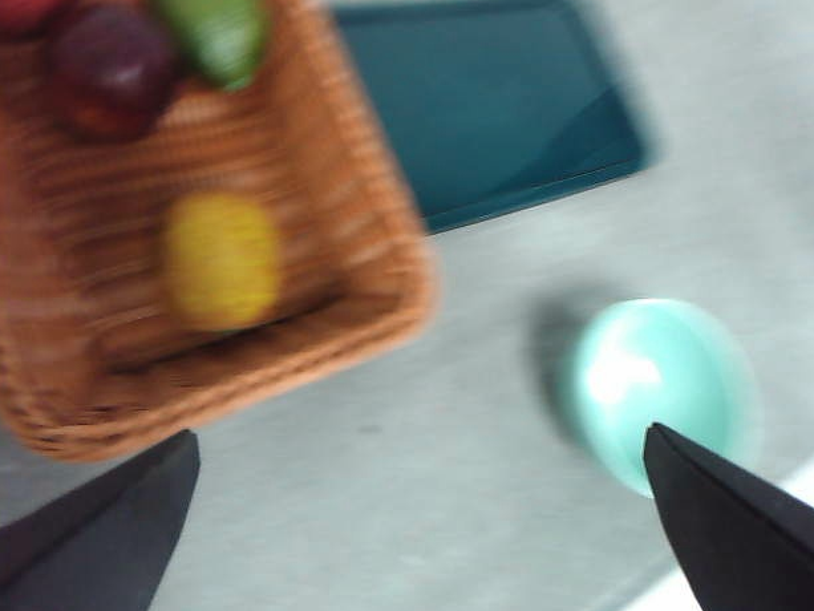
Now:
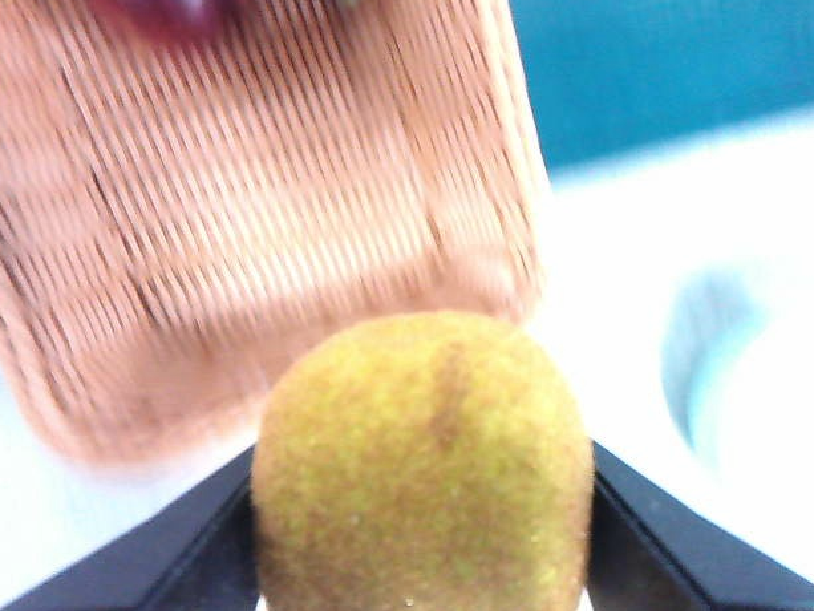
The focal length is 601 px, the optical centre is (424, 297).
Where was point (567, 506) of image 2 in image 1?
moved
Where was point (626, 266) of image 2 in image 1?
[492, 302]
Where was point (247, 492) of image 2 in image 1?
on the gripper
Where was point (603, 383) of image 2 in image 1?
[494, 397]
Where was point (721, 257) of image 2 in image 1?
[561, 292]
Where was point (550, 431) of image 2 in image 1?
moved
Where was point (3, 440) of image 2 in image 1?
out of view
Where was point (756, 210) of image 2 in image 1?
[577, 258]
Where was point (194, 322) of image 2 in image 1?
[138, 359]
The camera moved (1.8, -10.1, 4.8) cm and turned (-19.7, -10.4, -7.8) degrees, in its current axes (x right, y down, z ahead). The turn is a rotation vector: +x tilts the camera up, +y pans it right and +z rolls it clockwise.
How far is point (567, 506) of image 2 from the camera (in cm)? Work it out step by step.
Same point in image 1: it moved, so can't triangulate
Depth ~ 8.4 cm
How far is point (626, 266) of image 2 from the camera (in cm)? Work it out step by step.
Same point in image 1: (492, 302)
Lens distortion: small
With the camera's turn undone = (492, 302) rotated by (19.7, 10.4, 7.8) degrees = (628, 102)
Disparity in y = 102 - 266 = -164 px
Pixels from centre = 102 - 297 = -195 px
Depth = (focal length * move down - pixels from centre * move ahead) / disparity = (601 * (-10.1) - (-195) * 4.8) / (-164) = (-6070.1 - (-936)) / (-164) = -5134.1 / (-164) = 31.3 cm
